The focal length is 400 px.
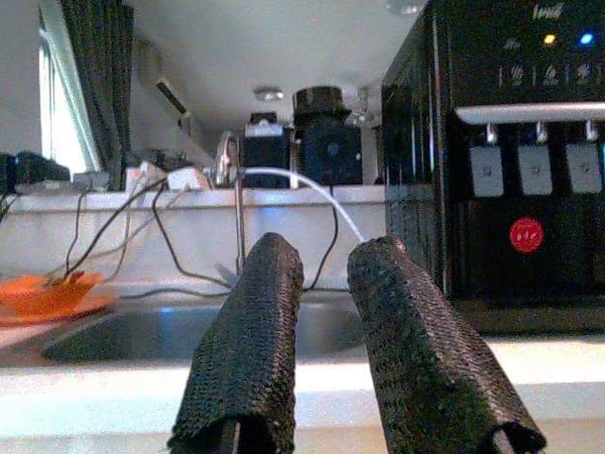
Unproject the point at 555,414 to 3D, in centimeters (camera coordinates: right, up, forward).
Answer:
(22.5, -16.7, 35.1)

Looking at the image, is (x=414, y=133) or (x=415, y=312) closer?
(x=415, y=312)

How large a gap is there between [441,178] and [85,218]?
0.77 m

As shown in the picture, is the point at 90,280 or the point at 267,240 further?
the point at 90,280

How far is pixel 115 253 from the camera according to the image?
2.894ft

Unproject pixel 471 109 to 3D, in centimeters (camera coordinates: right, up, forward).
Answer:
(21.2, 14.7, 49.4)

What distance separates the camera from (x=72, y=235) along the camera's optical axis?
0.89 metres

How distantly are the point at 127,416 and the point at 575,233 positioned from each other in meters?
0.58

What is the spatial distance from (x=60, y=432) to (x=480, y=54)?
616 millimetres

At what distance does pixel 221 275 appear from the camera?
0.90 m

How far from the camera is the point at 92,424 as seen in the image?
350 mm

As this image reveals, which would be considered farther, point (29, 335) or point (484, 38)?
point (29, 335)

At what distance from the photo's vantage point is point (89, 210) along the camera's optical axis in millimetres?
886

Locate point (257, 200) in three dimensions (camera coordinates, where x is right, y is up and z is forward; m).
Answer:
(-0.100, 0.058, 0.876)

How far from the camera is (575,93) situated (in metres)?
0.49

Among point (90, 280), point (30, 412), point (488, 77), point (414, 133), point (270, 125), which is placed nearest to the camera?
point (30, 412)

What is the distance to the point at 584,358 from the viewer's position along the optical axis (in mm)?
411

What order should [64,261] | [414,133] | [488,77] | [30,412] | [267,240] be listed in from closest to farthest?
[267,240] → [30,412] → [488,77] → [414,133] → [64,261]

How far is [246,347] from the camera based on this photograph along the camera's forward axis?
0.203 feet

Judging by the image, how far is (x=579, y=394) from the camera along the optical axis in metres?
0.35

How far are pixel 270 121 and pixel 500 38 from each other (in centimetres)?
71.4

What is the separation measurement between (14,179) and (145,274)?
0.39 meters

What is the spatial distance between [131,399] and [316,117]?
81.3 cm
